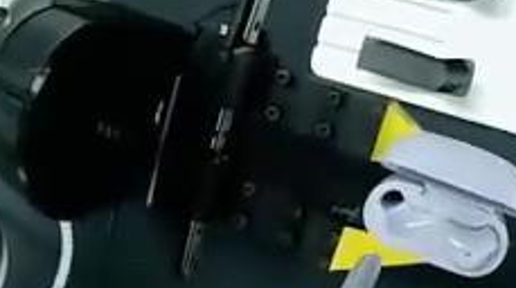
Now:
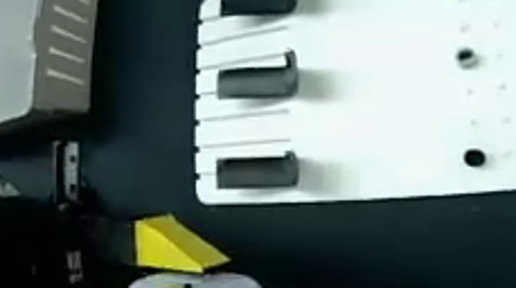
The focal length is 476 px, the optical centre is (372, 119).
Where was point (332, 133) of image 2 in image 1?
[494, 53]
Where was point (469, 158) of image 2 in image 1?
out of view
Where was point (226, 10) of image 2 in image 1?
out of view
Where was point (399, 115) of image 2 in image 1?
out of view
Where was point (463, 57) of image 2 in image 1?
out of view
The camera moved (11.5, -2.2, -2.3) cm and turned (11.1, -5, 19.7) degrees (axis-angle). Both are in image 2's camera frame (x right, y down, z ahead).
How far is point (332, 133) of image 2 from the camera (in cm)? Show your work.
Match in image 1: (494, 53)
Lens distortion: small
Without the rotation = (494, 53) rotated by (-11.1, 5, -19.7) degrees = (522, 99)
Disparity in x = 522 − 332 = 190 px
Pixels from centre = 522 − 372 = 150 px
Depth = (focal length × move right − pixels from centre × move ahead) / disparity = (476 × 11.5 − 150 × (-2.3)) / 190 = (5474 − (-345)) / 190 = 5819 / 190 = 30.6 cm
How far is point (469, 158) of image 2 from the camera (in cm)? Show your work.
Match in image 1: out of view, so can't triangulate
Depth ≈ 26.8 cm
